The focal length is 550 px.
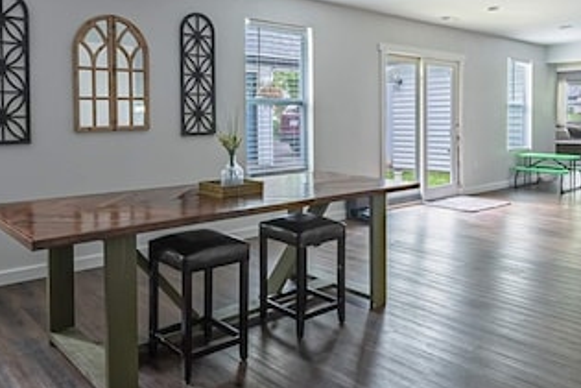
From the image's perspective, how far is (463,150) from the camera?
8.09 meters

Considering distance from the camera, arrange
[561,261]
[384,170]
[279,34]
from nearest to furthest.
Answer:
[561,261] < [279,34] < [384,170]

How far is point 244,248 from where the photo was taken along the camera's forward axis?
277 cm

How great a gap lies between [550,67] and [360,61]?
540cm

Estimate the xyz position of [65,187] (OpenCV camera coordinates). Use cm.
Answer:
(-172, -6, 412)

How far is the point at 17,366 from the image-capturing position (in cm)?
272

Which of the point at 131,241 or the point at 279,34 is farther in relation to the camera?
the point at 279,34

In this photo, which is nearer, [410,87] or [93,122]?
[93,122]

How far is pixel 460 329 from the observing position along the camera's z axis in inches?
126

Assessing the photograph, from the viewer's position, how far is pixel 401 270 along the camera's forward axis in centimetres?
438

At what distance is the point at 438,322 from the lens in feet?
10.9

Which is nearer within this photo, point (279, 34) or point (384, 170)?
point (279, 34)

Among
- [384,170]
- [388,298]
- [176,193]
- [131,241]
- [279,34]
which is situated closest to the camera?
[131,241]

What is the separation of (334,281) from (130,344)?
1870mm

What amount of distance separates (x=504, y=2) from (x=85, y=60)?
4.59 metres

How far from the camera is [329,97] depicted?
5998 mm

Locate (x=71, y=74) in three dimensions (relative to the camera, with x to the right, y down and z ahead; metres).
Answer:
(-1.67, -0.91, 4.02)

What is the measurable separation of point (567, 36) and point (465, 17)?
270 cm

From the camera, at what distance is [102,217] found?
2407mm

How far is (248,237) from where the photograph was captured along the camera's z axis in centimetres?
541

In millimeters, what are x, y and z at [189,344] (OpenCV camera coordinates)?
(-474, 684, 2591)

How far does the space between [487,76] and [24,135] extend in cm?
692

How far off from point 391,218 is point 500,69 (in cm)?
390
